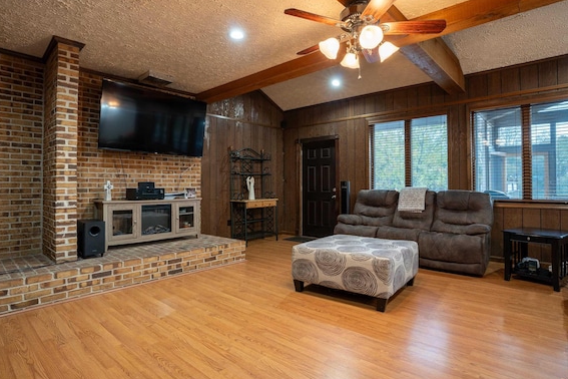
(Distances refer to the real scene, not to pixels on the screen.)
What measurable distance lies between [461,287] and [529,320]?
33.8 inches

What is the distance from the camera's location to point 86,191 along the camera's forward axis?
13.6ft

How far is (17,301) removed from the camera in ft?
9.16

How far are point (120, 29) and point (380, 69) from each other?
3679mm

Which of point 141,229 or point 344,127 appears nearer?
point 141,229

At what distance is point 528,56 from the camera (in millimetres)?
4018

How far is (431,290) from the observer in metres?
3.34

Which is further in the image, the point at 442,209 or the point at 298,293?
the point at 442,209

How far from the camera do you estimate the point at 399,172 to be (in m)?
5.41

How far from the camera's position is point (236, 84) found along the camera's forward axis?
15.3 ft

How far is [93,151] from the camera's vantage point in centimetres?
423

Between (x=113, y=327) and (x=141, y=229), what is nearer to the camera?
(x=113, y=327)

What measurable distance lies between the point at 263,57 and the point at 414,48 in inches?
67.2

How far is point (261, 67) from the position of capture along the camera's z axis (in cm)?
421

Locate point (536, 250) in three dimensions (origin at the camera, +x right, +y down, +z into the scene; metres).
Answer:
(3.26, 0.78, 4.14)

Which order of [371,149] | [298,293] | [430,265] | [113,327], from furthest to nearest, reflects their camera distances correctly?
[371,149] → [430,265] → [298,293] → [113,327]

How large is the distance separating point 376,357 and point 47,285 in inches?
114

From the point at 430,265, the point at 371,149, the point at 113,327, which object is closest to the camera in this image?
the point at 113,327

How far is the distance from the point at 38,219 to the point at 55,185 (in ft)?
2.61

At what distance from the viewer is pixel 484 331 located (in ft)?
7.84

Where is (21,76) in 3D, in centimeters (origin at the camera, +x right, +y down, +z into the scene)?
(-305, -131, 367)

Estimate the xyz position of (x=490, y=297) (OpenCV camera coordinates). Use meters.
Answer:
(2.00, 1.04, 3.11)

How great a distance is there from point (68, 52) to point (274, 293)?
10.9 feet
